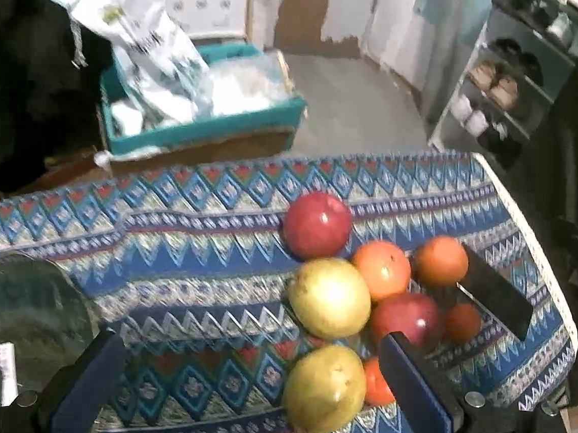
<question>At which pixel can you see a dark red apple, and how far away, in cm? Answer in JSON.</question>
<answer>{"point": [406, 319], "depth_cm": 23.7}</answer>
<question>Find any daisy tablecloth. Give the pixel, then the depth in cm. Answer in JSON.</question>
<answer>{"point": null, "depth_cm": null}</answer>
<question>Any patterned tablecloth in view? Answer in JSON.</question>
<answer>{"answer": true}</answer>
